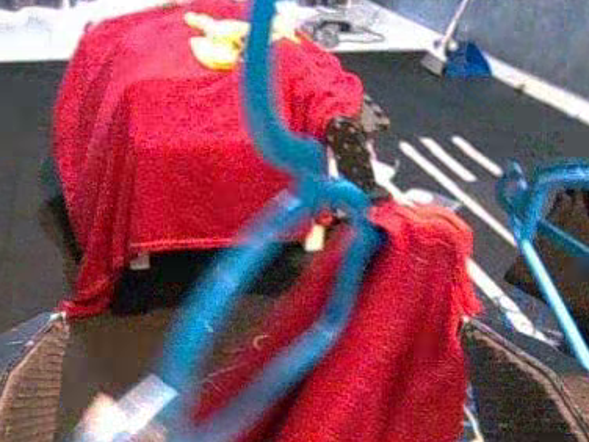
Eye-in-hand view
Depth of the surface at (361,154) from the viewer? It's roughly 120 centimetres from the lens.
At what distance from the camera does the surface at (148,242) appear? Its depth is about 117 centimetres.
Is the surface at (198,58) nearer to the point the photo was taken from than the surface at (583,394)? nope
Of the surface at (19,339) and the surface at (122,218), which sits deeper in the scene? The surface at (122,218) is farther.
